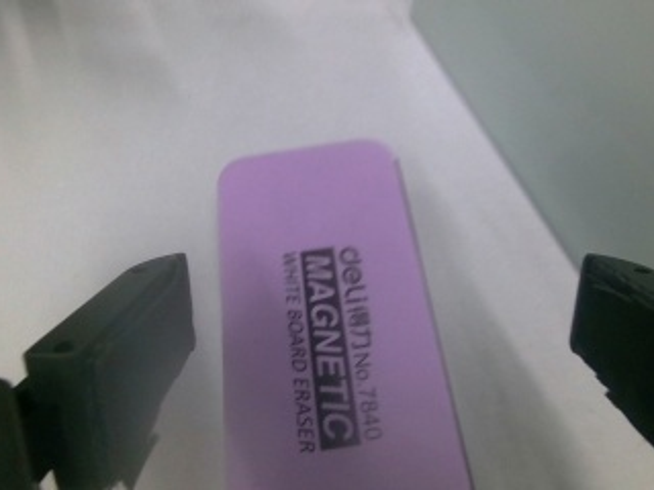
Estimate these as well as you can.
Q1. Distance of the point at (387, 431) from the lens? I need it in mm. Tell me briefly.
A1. Estimated at 93 mm.

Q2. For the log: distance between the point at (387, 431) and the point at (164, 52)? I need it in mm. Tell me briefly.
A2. 176 mm or so.

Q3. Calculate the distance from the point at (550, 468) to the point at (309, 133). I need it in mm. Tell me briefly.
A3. Roughly 129 mm.

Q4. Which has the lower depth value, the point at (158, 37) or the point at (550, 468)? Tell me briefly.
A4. The nearer one is the point at (550, 468).

